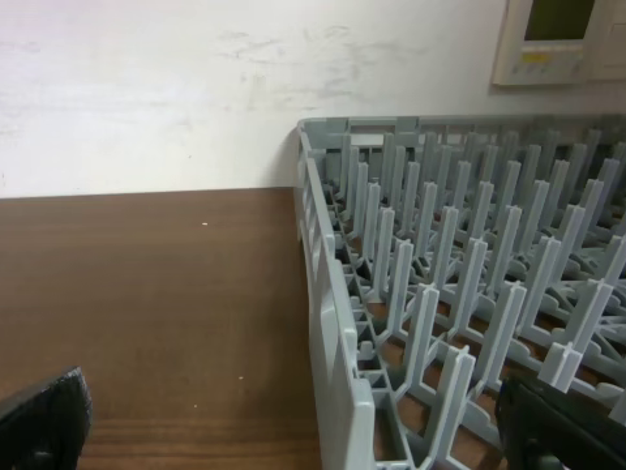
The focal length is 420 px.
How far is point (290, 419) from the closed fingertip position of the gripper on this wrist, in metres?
0.211

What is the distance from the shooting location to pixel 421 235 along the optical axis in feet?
1.392

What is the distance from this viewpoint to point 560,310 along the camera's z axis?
1.216ft

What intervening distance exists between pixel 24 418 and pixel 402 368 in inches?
10.83

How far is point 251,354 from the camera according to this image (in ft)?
1.102

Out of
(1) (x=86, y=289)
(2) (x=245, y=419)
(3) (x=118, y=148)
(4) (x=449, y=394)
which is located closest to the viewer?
(4) (x=449, y=394)

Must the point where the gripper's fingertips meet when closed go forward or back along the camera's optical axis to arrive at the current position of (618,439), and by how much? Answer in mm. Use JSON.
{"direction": "back", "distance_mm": 29}

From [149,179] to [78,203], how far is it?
10.1 cm

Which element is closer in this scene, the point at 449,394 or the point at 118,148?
the point at 449,394

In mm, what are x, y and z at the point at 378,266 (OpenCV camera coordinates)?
(57, 28, 374)

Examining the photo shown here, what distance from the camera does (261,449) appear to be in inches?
10.44

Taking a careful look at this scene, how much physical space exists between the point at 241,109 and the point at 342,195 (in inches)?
7.14

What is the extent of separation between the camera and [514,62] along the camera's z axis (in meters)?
0.579

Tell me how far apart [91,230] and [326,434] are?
398 mm

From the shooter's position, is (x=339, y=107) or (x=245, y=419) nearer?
(x=245, y=419)

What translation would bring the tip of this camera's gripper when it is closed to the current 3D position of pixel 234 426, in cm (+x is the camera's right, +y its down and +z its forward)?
(-4.7, 9.3, 18.4)

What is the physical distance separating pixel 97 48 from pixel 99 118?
86 millimetres

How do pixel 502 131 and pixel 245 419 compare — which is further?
pixel 502 131

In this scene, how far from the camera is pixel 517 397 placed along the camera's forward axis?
3.51 inches

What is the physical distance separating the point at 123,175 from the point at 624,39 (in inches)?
27.86

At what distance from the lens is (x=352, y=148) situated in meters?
0.549

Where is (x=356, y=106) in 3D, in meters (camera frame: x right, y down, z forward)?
(0.059, -0.175, 0.581)

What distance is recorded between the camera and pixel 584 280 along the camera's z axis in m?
0.407

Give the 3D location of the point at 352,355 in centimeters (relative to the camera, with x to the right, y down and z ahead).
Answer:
(1.8, 5.5, 19.5)

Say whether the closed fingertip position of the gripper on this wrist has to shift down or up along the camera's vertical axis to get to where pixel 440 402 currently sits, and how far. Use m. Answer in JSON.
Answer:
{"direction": "down", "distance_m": 0.058}

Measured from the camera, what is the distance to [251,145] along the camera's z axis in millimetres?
588

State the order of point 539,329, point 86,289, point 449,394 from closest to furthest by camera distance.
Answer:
point 449,394, point 539,329, point 86,289
